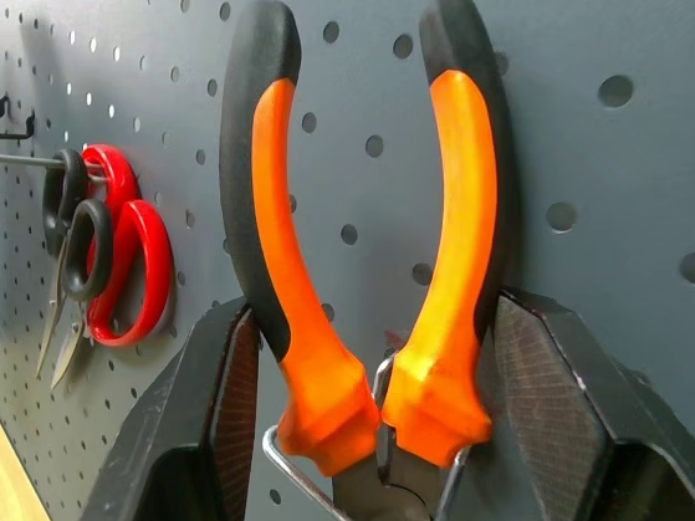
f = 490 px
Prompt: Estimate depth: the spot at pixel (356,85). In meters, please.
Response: Around 0.129 m.

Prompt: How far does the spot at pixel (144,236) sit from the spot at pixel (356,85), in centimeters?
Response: Roughly 10.4 cm in a straight line.

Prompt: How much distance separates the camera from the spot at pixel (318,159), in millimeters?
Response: About 139 mm.

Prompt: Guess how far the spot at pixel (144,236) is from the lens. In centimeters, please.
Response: Looks like 18.4 cm.

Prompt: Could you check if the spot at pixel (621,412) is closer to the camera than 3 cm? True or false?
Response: false

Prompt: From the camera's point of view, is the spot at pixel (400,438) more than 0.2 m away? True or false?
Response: false

